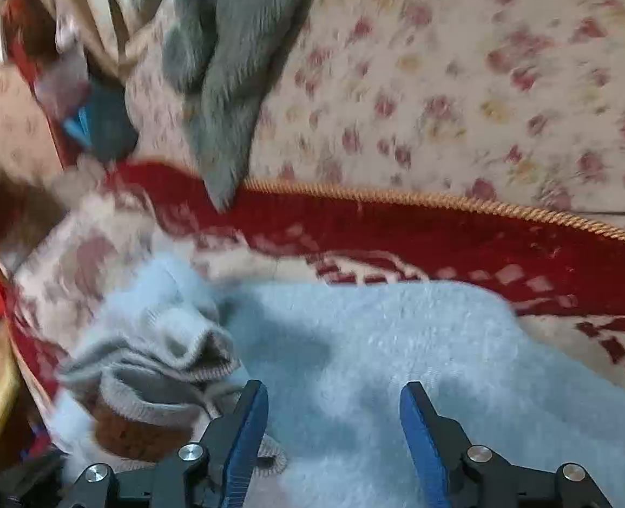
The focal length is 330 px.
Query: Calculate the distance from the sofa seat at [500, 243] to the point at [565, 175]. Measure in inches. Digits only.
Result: 4
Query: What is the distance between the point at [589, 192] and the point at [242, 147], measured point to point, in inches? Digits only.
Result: 18
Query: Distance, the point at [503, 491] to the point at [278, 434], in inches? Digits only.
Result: 6
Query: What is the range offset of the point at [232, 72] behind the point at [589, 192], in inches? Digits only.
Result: 8
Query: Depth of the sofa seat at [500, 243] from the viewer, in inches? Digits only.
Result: 11
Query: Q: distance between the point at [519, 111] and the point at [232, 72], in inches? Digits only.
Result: 14
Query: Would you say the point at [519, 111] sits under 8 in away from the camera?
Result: No.
